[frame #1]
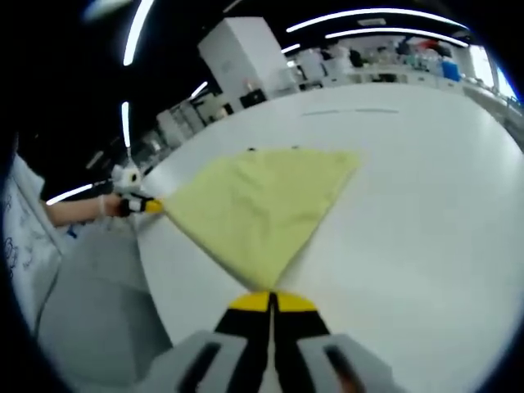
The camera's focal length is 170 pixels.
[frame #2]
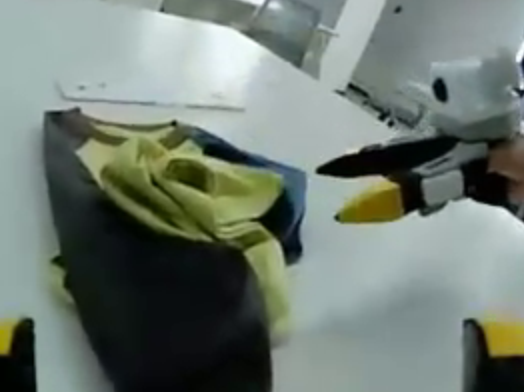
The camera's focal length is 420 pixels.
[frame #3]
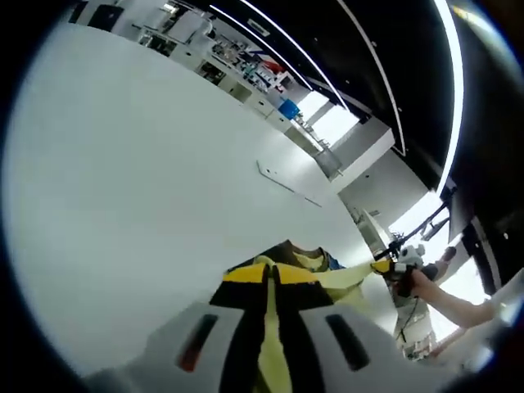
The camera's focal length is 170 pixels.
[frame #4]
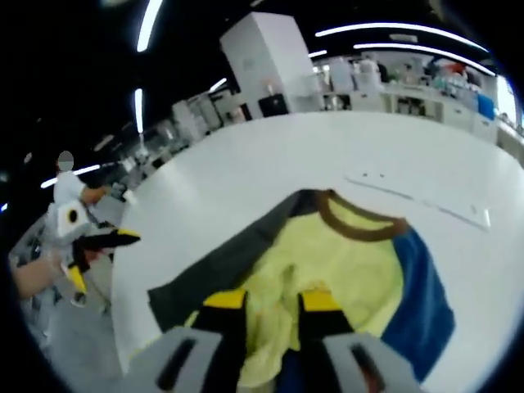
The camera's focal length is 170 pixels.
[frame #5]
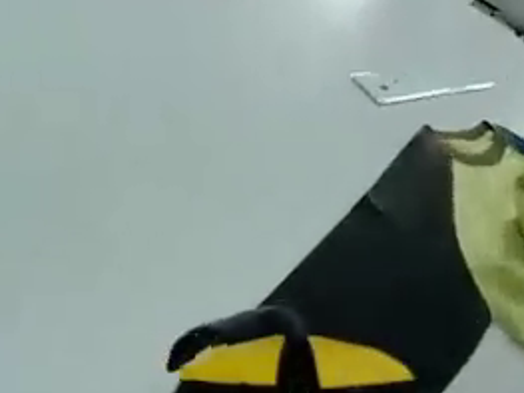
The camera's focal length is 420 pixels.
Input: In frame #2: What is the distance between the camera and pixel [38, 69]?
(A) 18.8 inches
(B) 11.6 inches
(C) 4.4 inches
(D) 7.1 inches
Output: A
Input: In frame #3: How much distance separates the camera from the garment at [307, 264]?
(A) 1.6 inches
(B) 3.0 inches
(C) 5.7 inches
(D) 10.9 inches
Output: D
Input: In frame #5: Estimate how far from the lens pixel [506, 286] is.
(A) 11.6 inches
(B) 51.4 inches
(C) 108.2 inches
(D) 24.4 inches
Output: A
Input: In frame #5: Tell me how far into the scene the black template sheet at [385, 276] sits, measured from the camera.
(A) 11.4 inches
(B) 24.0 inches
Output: A
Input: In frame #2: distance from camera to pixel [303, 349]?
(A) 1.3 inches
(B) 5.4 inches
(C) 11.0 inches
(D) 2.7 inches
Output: C
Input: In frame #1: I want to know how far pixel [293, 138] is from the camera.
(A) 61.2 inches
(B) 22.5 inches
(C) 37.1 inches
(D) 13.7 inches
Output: D
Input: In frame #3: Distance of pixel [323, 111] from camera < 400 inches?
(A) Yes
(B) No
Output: A
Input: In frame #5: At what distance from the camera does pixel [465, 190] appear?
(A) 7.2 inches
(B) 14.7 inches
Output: B
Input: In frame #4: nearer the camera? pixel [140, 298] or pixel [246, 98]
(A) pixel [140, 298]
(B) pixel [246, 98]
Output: A
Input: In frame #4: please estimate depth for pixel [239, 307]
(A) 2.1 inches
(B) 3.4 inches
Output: B
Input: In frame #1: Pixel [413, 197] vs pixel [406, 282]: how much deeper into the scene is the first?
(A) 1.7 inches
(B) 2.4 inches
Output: A
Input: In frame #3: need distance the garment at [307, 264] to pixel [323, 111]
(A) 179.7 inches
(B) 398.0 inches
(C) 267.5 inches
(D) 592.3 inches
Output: C
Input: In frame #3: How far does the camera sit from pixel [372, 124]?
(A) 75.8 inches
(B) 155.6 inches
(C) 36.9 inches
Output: B
